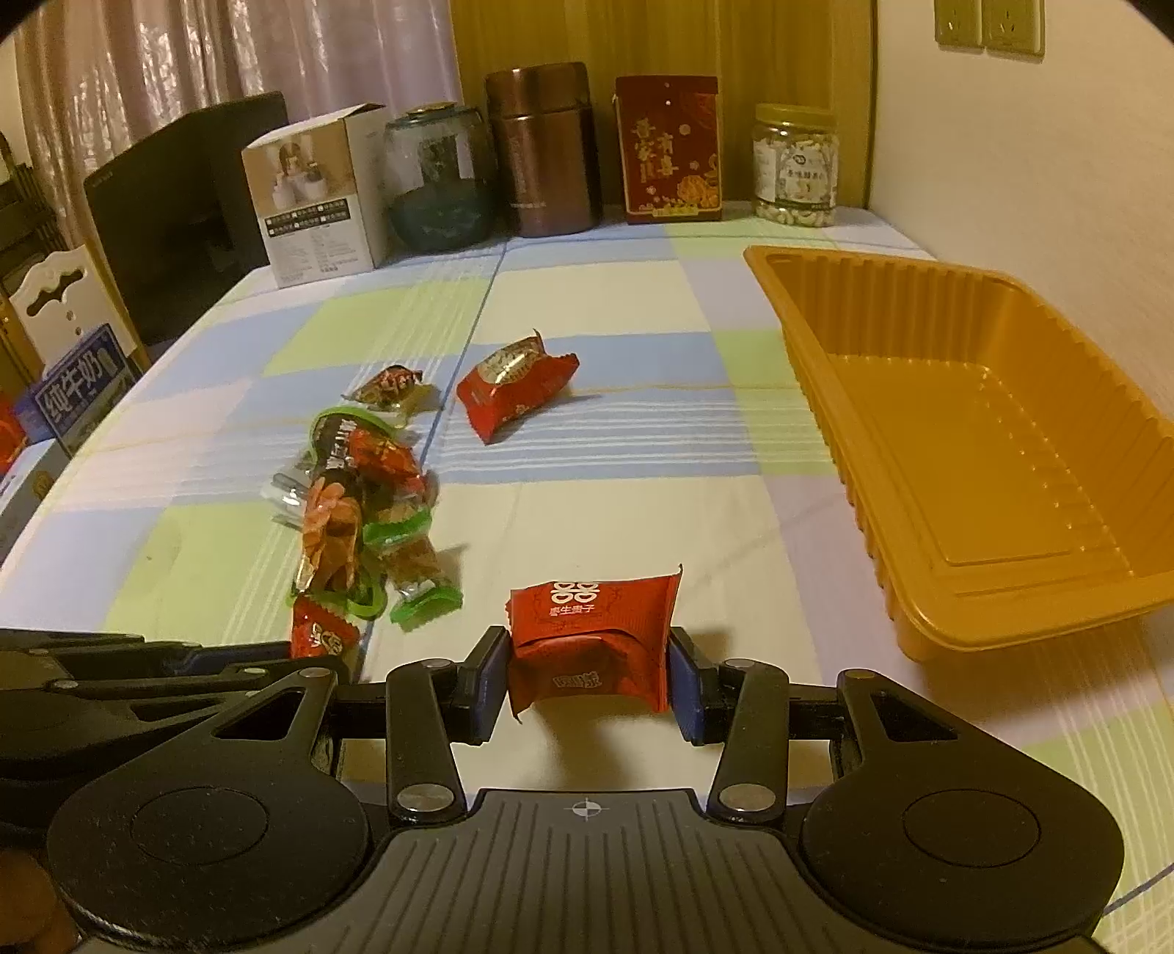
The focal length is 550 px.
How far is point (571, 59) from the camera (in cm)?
47.2
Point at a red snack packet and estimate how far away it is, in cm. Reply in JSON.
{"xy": [580, 637], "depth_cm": 13.0}
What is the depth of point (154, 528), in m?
0.267
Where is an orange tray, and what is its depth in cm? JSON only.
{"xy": [1004, 465], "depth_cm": 23.7}
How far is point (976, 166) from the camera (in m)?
0.344
